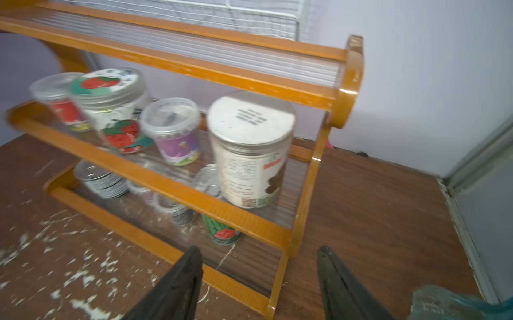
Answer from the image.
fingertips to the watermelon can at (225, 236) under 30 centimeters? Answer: Yes.
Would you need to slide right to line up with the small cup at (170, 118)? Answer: No.
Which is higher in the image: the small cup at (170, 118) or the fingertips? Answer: The small cup at (170, 118).
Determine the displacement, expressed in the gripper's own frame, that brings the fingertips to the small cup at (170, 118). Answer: 11.4 centimeters left, 2.6 centimeters up and 16.1 centimeters forward.
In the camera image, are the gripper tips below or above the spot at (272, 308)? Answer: Above.
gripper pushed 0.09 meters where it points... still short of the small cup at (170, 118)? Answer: Yes.
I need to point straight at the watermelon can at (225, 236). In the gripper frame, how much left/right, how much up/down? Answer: 5.5 centimeters left and 15.2 centimeters down.
